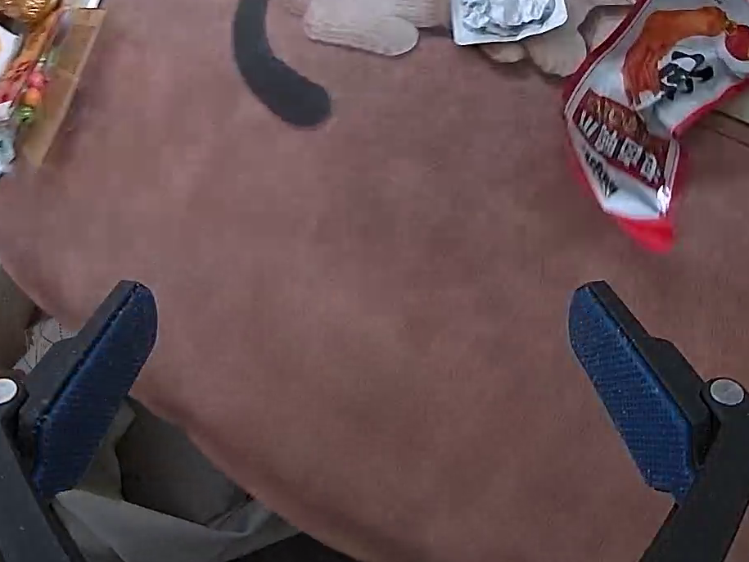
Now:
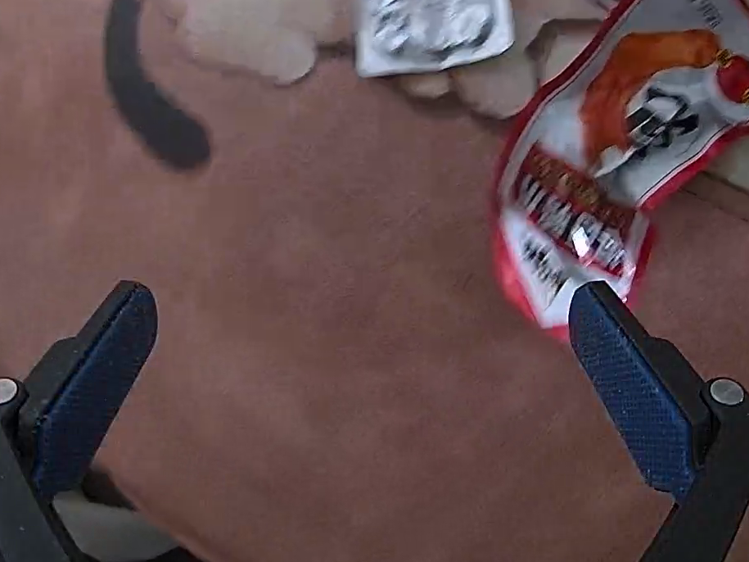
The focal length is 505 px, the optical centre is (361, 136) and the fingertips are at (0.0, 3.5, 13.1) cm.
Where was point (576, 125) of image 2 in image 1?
[620, 77]
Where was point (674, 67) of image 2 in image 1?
[693, 36]
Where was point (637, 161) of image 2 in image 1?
[667, 101]
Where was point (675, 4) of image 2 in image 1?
out of view
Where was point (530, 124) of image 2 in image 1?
[584, 77]
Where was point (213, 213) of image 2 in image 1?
[329, 161]
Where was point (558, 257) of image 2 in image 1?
[613, 171]
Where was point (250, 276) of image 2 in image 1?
[359, 212]
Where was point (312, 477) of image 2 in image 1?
[404, 396]
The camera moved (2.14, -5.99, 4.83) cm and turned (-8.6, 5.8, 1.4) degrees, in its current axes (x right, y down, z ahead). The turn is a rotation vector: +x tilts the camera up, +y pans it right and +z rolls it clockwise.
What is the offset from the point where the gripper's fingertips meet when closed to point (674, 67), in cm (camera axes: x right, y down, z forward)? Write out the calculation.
Same point in image 1: (693, 36)
Lens distortion: too large to triangulate
Depth by eye: about 15.8 cm
Right of the camera: about 11.5 cm
Down from the camera: about -2.5 cm
Offset = (right, down, depth) - fingertips = (11.5, -2.5, 15.8) - (0.0, 3.5, 13.1) = (11.5, -6.0, 2.7) cm
If I closed now, would that point be between the fingertips? no
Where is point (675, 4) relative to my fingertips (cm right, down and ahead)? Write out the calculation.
Same point in image 1: out of view, so can't triangulate
Depth by eye: about 15.8 cm
Right of the camera: about 11.8 cm
Down from the camera: about -5.0 cm
Offset = (right, down, depth) - fingertips = (11.8, -5.0, 15.8) - (0.0, 3.5, 13.1) = (11.8, -8.5, 2.7) cm
If I closed now, would that point be between the fingertips? no
